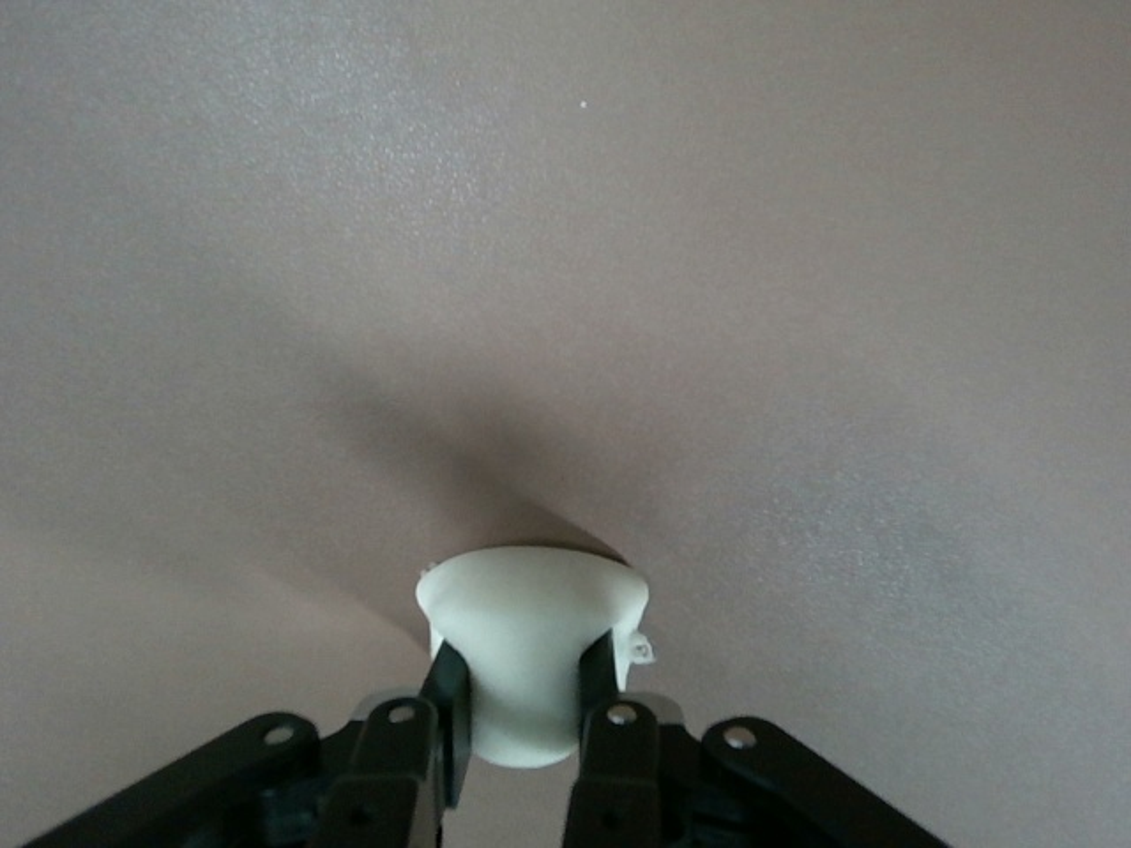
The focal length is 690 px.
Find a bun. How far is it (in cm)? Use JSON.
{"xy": [527, 658], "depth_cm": 13.9}
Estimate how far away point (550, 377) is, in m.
0.162
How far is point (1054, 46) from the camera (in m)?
0.152
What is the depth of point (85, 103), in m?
0.146
